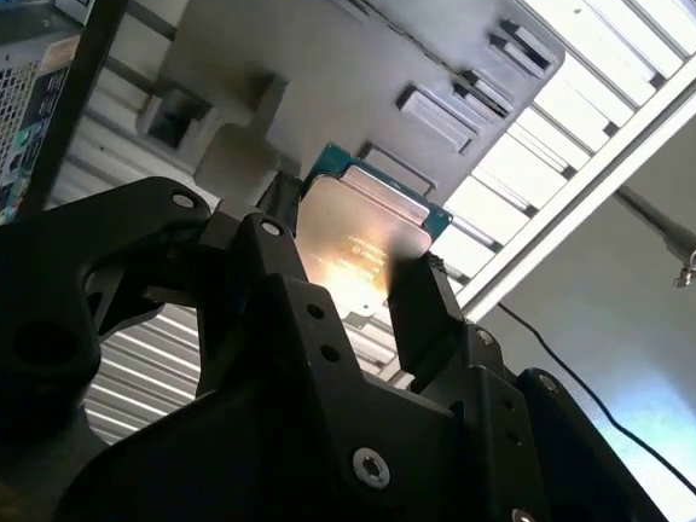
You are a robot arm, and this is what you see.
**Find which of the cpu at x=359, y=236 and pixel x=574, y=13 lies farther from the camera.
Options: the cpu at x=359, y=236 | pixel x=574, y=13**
pixel x=574, y=13

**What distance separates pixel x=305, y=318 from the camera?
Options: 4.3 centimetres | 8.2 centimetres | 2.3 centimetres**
8.2 centimetres

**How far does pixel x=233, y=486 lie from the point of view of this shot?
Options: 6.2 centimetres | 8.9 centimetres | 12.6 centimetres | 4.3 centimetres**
6.2 centimetres

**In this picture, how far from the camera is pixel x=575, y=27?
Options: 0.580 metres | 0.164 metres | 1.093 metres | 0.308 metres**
0.308 metres

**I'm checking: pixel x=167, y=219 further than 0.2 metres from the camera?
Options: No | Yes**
No

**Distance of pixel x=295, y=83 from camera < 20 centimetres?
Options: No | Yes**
No

